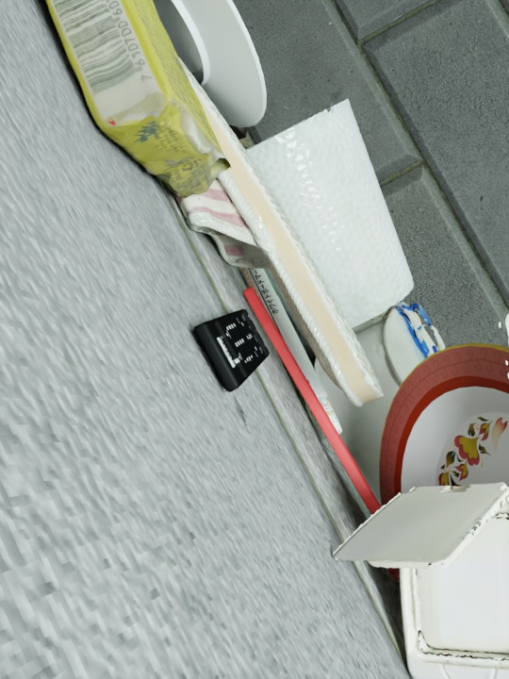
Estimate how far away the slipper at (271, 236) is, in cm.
53.4
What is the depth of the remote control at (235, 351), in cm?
41.7
